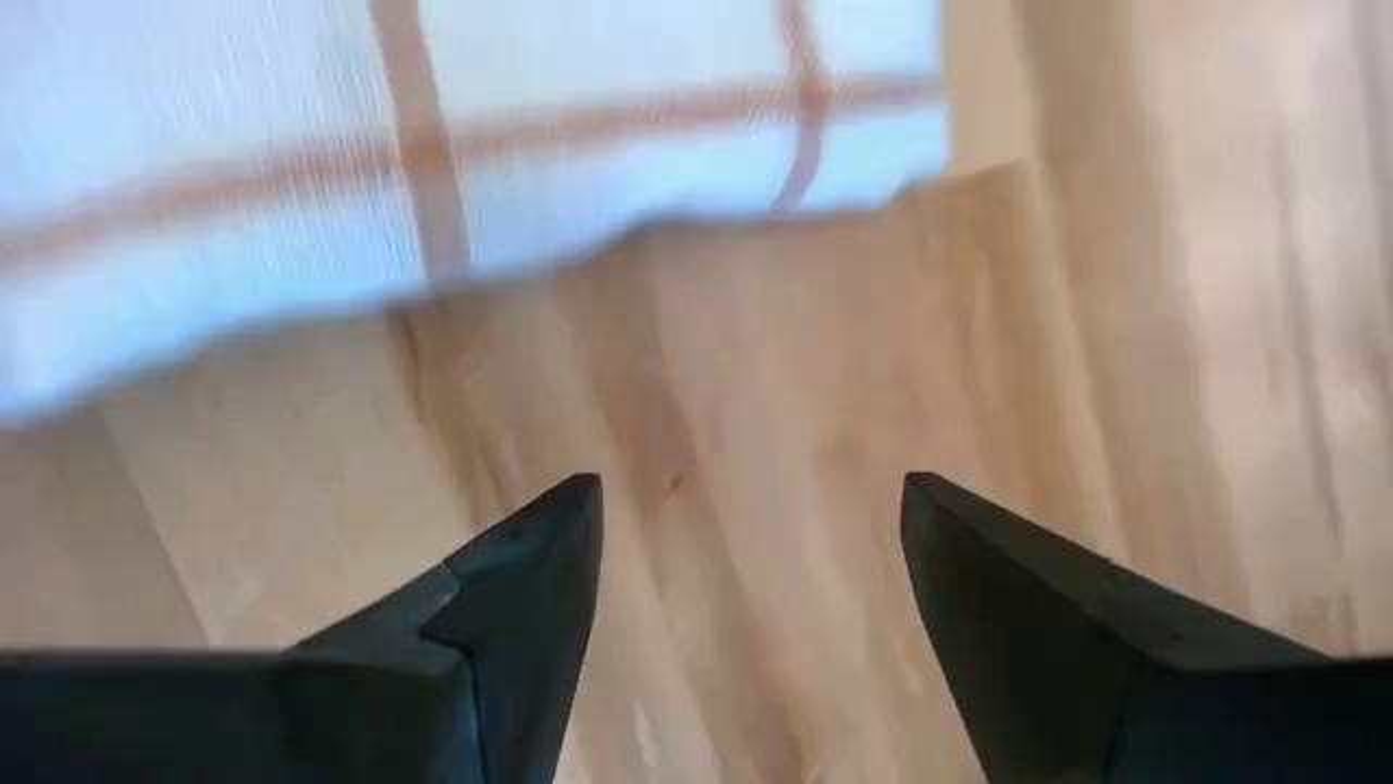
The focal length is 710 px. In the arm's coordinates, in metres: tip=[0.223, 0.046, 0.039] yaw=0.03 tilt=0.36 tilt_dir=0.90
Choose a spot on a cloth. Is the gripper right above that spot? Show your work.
Cloth: pixel (284, 160)
Going straight down, the gripper lands at: (686, 457)
Gap right in the picture ≈ -0.077 m
Gap up in the picture ≈ 0.059 m
Picture right, in the arm's axes = (cos(yaw), sin(yaw)) = (cos(0.03), sin(0.03)) = (1.000, 0.030)
Picture up, in the arm's axes = (-sin(yaw), cos(yaw)) = (-0.030, 1.000)
Move = gap right × picture right + gap up × picture up = -0.077 × (1.000, 0.030) + 0.059 × (-0.030, 1.000) = (-0.079, 0.057) m
Goal = tip + move = (0.223, 0.046) + (-0.079, 0.057) = (0.144, 0.103) m
Length of the move = √((-0.079)² + 0.057²) = 0.097 m
Lined up (within 0.02 m)? 0.097 ≥ 0.02, so no
